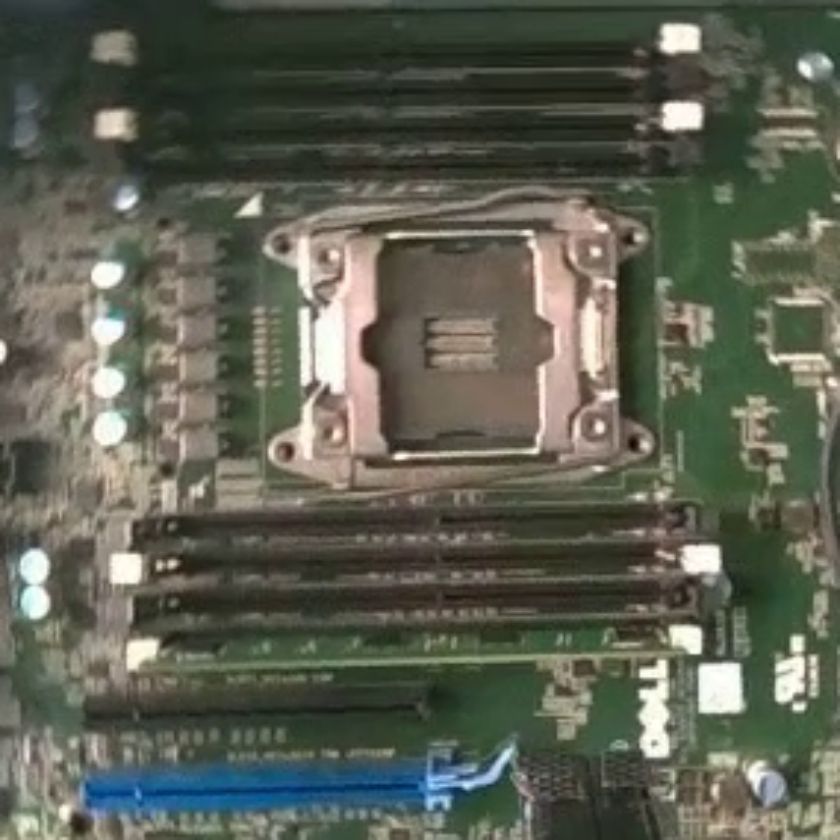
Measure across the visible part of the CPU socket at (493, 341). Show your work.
Physical size ≈ 8.4 cm
Edge pixels: (304, 347), (617, 338)
Apparent size = √((617 − 304)² + (347 − 338)²) = 313 px
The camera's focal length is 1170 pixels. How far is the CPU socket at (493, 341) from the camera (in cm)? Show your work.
Depth = focal length × physical size / apparent size = 1170 × 8.4 / 313 = 31.4 cm
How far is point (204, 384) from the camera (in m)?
0.31
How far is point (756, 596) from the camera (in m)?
0.32
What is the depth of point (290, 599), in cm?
31.0
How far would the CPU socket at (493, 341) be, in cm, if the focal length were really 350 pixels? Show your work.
Depth = focal length × physical size / apparent size = 350 × 8.4 / 313 = 9.4 cm
